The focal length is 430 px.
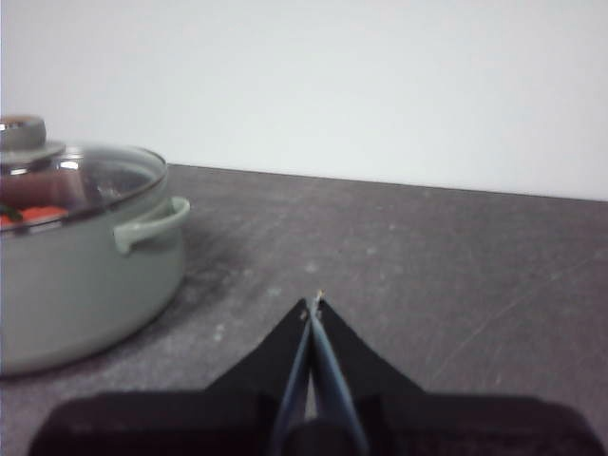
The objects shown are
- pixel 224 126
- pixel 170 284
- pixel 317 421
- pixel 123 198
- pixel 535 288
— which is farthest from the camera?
pixel 224 126

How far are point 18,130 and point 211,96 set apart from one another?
1.659ft

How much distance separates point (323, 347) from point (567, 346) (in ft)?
1.210

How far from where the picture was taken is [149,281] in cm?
37.4

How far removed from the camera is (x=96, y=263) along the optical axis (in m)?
0.330

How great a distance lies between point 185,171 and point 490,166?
576 mm

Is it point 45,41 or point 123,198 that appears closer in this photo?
point 123,198

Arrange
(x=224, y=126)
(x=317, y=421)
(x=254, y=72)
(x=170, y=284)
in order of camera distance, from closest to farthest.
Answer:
(x=317, y=421) → (x=170, y=284) → (x=254, y=72) → (x=224, y=126)

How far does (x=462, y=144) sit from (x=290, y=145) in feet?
1.032

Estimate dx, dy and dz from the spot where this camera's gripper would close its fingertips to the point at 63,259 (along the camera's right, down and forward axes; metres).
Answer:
(-0.181, -0.002, 0.180)

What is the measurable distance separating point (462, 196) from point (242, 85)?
445 mm

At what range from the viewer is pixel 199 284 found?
0.482 metres

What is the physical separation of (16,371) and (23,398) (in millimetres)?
22

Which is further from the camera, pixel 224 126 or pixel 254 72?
pixel 224 126

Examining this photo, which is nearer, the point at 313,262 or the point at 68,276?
the point at 68,276

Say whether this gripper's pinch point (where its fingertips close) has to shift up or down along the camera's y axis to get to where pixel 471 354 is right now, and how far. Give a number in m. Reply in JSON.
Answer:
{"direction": "down", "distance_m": 0.085}

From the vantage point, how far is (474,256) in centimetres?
53.4

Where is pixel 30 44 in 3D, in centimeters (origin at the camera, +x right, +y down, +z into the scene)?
(-58.3, -38.0, 88.9)

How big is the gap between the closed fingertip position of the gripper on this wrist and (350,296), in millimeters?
330

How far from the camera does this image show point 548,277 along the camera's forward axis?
484 millimetres

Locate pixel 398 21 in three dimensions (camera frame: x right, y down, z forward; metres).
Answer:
(0.138, -0.325, 0.681)

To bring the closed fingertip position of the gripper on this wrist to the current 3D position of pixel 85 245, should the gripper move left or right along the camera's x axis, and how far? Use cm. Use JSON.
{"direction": "left", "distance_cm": 16.9}

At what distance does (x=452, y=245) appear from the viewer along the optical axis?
0.559m

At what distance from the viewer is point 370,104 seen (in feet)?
2.463

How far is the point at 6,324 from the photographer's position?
1.012 ft

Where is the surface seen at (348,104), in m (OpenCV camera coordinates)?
(0.065, -0.219, 0.763)

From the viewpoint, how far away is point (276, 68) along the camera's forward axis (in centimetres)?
77.1
